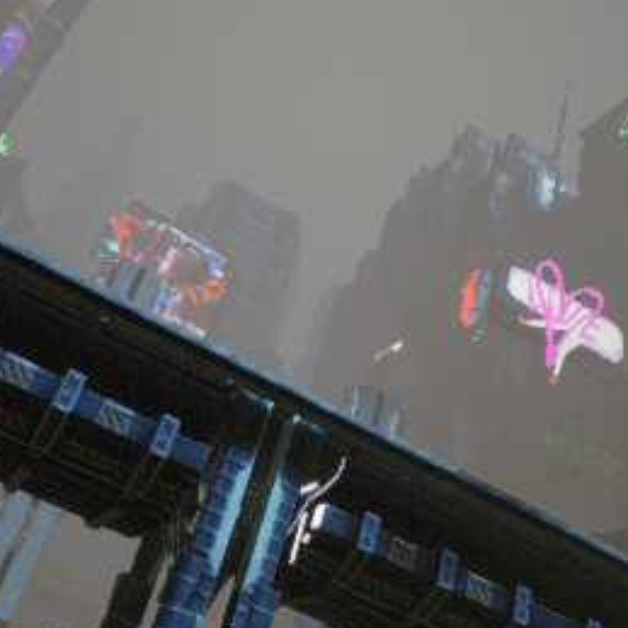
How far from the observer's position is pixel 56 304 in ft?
31.4

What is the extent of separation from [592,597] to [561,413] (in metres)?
65.7

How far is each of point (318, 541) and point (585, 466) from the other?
6259 cm

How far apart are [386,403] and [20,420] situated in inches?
1297

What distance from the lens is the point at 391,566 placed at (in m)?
10.9

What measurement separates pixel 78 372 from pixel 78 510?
7.89 feet

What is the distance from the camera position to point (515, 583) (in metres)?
11.8

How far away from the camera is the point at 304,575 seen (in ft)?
35.3

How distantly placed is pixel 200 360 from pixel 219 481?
1627 millimetres

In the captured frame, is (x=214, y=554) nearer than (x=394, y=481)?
Yes

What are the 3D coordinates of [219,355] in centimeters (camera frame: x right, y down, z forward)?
(-126, 56, 988)

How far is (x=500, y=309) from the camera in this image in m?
66.2

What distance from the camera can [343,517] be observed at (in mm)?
10637

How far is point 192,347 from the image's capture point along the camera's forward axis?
10059 millimetres

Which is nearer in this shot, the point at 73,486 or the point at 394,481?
the point at 73,486

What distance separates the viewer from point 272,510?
398 inches

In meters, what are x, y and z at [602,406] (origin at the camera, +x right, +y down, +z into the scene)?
(24.55, 8.26, 70.09)

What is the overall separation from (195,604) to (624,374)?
66664 millimetres

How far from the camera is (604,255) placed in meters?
80.9

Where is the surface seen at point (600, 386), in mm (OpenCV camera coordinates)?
(24851, 6713, 71642)

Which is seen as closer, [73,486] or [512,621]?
[73,486]
